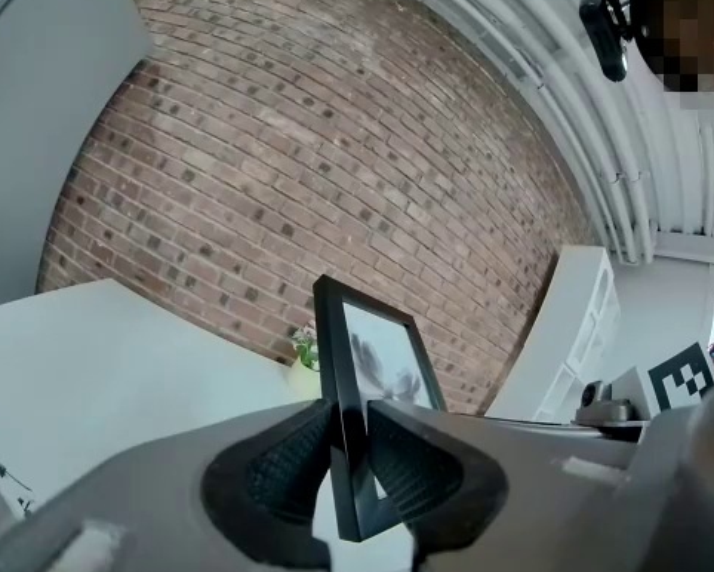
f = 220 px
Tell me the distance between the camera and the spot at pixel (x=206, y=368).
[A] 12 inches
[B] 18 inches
B

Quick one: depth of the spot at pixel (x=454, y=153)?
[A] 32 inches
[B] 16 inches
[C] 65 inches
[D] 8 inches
A

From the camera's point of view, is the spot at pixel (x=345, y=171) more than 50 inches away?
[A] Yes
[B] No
B

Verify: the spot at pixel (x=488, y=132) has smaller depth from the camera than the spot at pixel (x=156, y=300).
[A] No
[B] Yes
A

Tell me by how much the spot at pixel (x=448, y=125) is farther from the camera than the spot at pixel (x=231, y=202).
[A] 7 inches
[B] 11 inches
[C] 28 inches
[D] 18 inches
A

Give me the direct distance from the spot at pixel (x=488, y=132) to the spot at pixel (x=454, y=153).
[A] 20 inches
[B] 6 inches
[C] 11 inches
C

